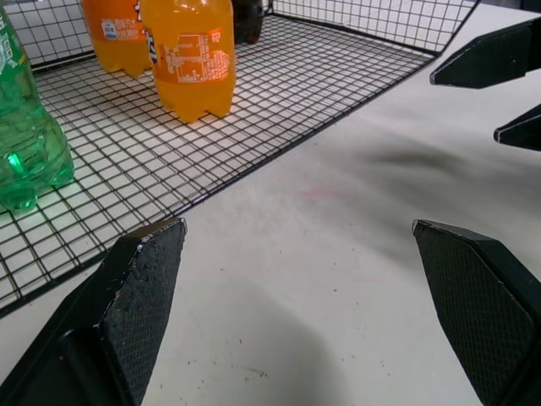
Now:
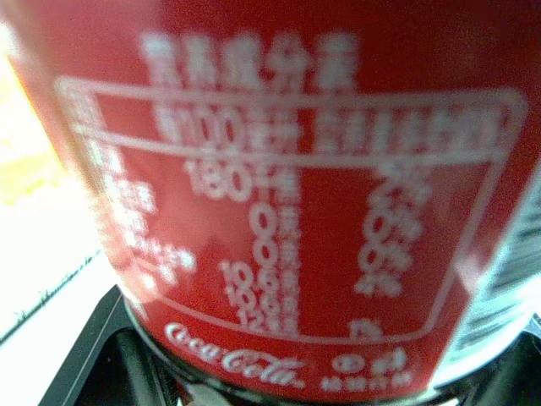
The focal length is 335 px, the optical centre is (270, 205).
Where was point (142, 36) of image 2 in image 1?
out of view
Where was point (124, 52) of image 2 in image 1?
out of view
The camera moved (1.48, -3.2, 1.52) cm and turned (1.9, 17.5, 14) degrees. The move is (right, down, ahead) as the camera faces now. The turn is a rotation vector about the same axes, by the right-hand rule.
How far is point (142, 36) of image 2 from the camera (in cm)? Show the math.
In image 1: out of view, so can't triangulate
Estimated depth ≈ 3.7 cm
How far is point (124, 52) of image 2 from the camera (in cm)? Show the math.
In image 1: out of view, so can't triangulate
Estimated depth ≈ 3.8 cm
